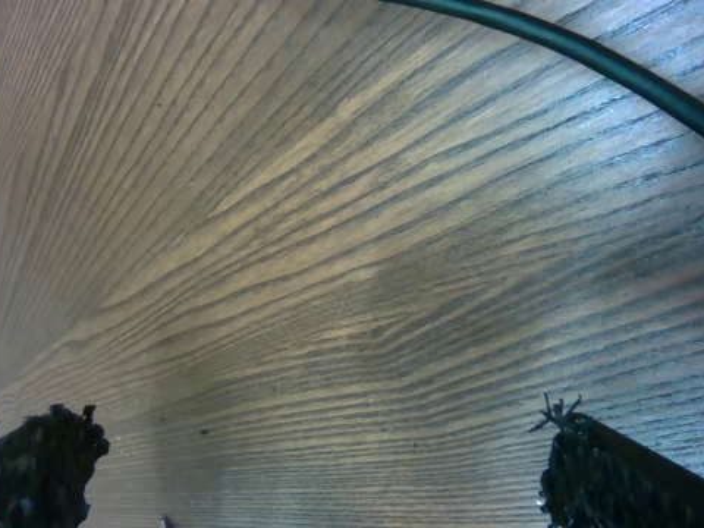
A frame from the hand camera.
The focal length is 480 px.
[request] How far into the scene is pixel column 266, row 448, counting from the camera in cm? Use a full sentence.
[reply] The camera sees pixel column 266, row 448 at a depth of 22.8 cm.
[request] Compare pixel column 60, row 332 with pixel column 3, row 490: which one is closer to the camera? Use a full sentence.
[reply] Of pixel column 60, row 332 and pixel column 3, row 490, nearest the camera position is pixel column 3, row 490.
[request] For my depth test, please say which of pixel column 399, row 502 and pixel column 605, row 189 is the farther object. Use a full sentence.
[reply] Of the pair pixel column 399, row 502 and pixel column 605, row 189, the one farther out is pixel column 399, row 502.
[request] Depth of pixel column 148, row 165 from the viewer in cm? Use a full sentence.
[reply] The scene depth at pixel column 148, row 165 is 22.9 cm.
[request] How much distance separates the camera from pixel column 700, row 389 in cm? Use a full sentence.
[reply] From the viewpoint of this photo, pixel column 700, row 389 is 12.1 cm away.
[request] Pixel column 148, row 165 is how far from pixel column 605, row 189 in cm? Reply in plain English.
[reply] Straight-line distance, pixel column 605, row 189 to pixel column 148, row 165: 19.7 cm.
